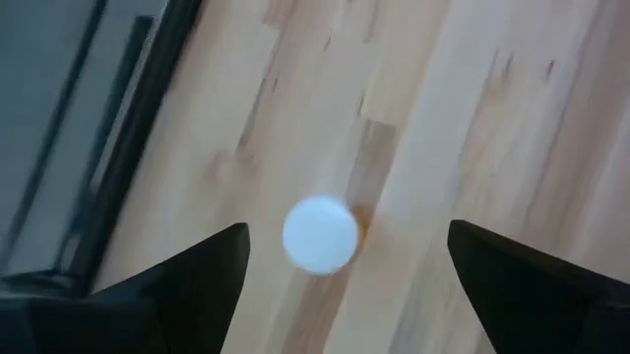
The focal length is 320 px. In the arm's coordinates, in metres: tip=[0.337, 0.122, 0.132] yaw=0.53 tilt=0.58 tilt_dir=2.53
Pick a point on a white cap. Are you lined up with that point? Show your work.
White cap: pixel (320, 232)
Going straight down, the gripper lands at: (379, 235)
Offset right in the image ≈ -0.028 m
Offset up in the image ≈ 0.003 m
Image right, in the arm's axes = (cos(yaw), sin(yaw)) = (cos(0.53), sin(0.53)) = (0.863, 0.506)
Image up, in the arm's axes = (-sin(yaw), cos(yaw)) = (-0.506, 0.863)
Move = offset right * image right + offset up * image up = -0.028 * (0.863, 0.506) + 0.003 * (-0.506, 0.863) = (-0.026, -0.012) m
New position = tip + move = (0.337, 0.122) + (-0.026, -0.012) = (0.311, 0.110) m
Distance to move = sqrt((-0.026)^2 + (-0.012)^2) = 0.029 m
Lined up (within 0.02 m)? 0.029 >= 0.02, so no
